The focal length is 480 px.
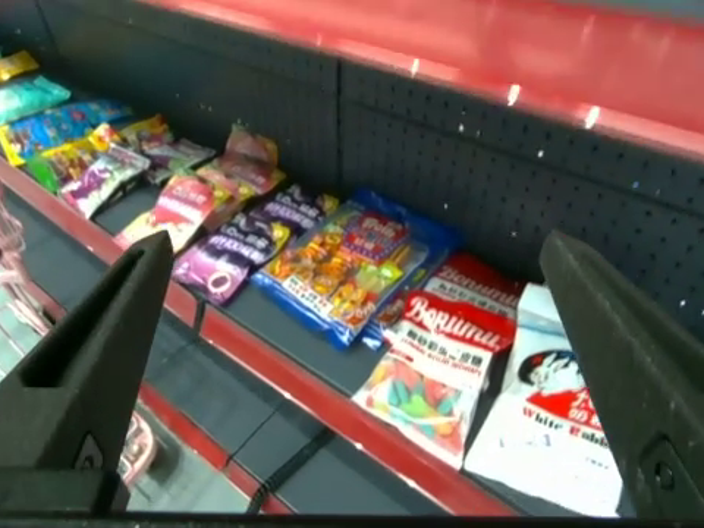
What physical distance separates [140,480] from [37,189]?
1.989 ft

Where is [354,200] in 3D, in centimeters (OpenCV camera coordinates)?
(0.5, -9.6, 73.6)

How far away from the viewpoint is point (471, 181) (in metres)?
0.645

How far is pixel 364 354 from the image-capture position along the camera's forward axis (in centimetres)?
57.7

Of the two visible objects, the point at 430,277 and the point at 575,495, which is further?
the point at 430,277

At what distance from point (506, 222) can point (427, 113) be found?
17.4cm

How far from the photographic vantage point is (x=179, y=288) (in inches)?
25.30

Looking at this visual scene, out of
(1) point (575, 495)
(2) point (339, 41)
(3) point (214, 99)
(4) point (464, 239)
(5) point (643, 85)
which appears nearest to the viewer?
(5) point (643, 85)

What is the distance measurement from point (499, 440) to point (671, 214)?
29.5 centimetres

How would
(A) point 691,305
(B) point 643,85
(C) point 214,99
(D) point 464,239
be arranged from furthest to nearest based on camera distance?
(C) point 214,99 > (D) point 464,239 > (A) point 691,305 > (B) point 643,85

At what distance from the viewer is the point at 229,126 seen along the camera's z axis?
2.896 feet

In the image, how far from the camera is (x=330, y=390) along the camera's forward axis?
21.59 inches

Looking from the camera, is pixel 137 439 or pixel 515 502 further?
pixel 137 439

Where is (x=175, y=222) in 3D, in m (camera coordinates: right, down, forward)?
(-0.259, -0.062, 0.710)

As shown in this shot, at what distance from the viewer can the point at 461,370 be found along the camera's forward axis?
51.9cm

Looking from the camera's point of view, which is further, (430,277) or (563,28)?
(430,277)

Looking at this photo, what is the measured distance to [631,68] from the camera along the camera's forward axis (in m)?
0.181

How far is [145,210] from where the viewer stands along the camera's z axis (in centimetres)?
77.5

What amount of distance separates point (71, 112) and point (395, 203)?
69.6 centimetres

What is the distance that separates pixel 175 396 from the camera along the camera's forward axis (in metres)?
1.004

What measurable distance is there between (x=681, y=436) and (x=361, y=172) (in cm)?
69.3

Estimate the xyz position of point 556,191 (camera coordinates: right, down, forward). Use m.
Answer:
(0.239, -0.085, 0.587)

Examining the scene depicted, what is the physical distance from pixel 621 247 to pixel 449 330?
0.225 metres
